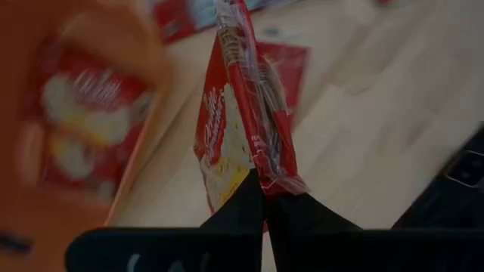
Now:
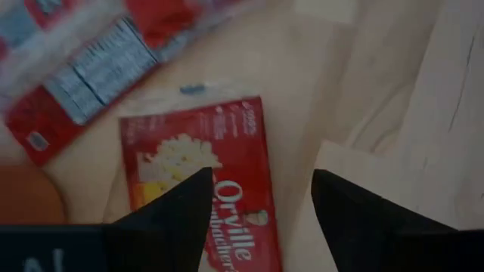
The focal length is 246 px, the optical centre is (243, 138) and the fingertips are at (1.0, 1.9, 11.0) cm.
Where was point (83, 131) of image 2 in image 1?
[196, 34]
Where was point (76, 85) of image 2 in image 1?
[204, 5]
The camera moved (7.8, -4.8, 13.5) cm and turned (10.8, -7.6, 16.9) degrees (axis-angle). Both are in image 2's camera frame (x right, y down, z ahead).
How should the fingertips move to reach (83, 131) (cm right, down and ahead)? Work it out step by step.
Same point in image 1: (196, 34)
Lens distortion: small
Without the rotation = (196, 34) rotated by (-10.8, 7.6, -16.9) degrees = (211, 98)
Disparity in x = 211 - 83 = 128 px
Pixels from centre = 211 - 243 = -32 px
Depth = (focal length * move right - pixels from centre * move ahead) / disparity = (246 * 7.8 - (-32) * 13.5) / 128 = (1918.8 - (-432)) / 128 = 2350.8 / 128 = 18.4 cm
Right of the camera = (x - centre x) * depth / focal length = (83 - 243) * 18.4 / 246 = -12.0 cm
Down from the camera = (y - centre y) * depth / focal length = (131 - 138) * 18.4 / 246 = -0.5 cm
Offset = (right, down, depth) - fingertips = (-12.0, -0.5, 18.4) - (1.0, 1.9, 11.0) = (-13.0, -2.4, 7.4) cm
Is that point where the fingertips would close? no
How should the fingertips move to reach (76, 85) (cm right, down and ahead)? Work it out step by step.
Same point in image 1: (204, 5)
Lens distortion: small
Without the rotation = (204, 5) rotated by (-10.8, 7.6, -16.9) degrees = (211, 72)
Disparity in x = 211 - 76 = 135 px
Pixels from centre = 211 - 243 = -32 px
Depth = (focal length * move right - pixels from centre * move ahead) / disparity = (246 * 7.8 - (-32) * 13.5) / 135 = (1918.8 - (-432)) / 135 = 2350.8 / 135 = 17.4 cm
Right of the camera ≈ -12.0 cm
Down from the camera ≈ -3.8 cm
Offset = (right, down, depth) - fingertips = (-12.0, -3.8, 17.4) - (1.0, 1.9, 11.0) = (-13.0, -5.7, 6.4) cm
Is that point where the fingertips would close? no
